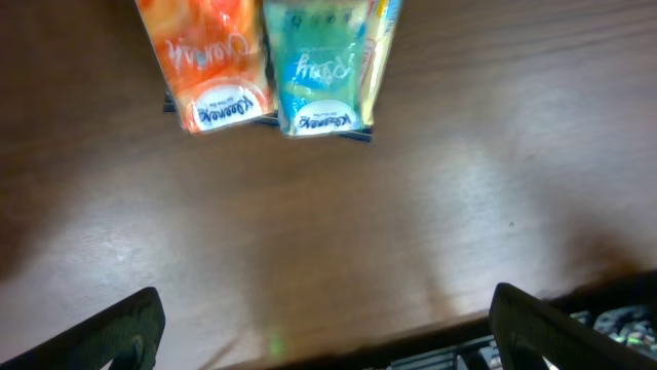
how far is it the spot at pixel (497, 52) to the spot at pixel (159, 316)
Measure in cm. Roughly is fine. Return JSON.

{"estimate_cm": 26}

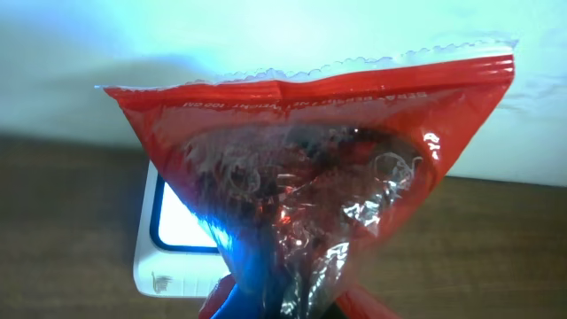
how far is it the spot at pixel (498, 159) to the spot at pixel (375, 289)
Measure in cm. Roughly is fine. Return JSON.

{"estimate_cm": 25}

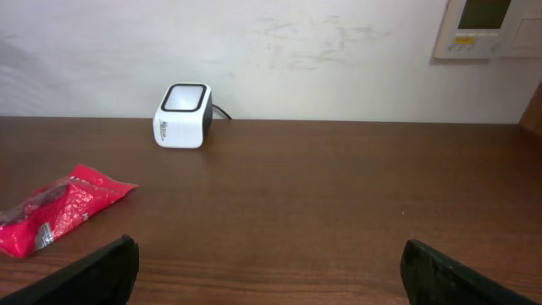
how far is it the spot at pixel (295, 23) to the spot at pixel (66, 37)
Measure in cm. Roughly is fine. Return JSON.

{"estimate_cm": 47}

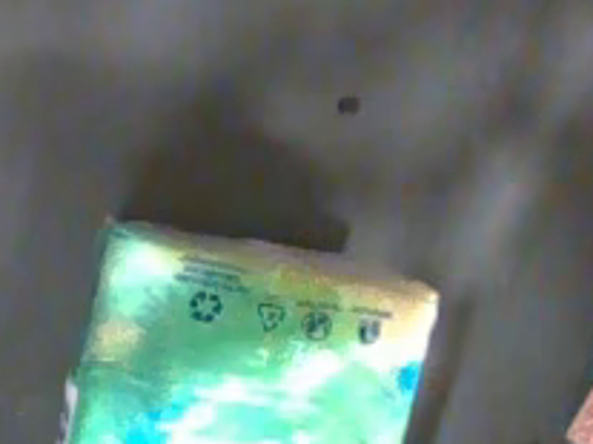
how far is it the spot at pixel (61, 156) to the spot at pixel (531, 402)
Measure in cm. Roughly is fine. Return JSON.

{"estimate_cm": 9}

